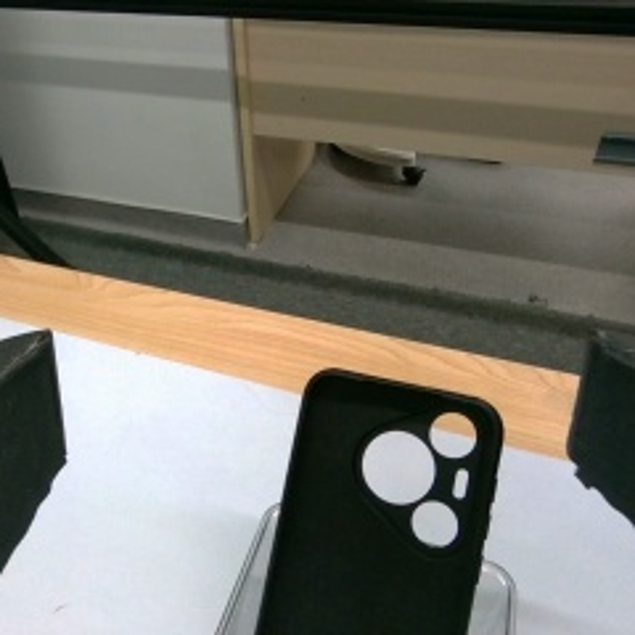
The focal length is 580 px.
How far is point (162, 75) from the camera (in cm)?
139.4
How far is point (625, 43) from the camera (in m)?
1.05
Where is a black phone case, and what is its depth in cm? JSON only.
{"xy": [358, 578], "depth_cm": 22.6}
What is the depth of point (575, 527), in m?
0.30
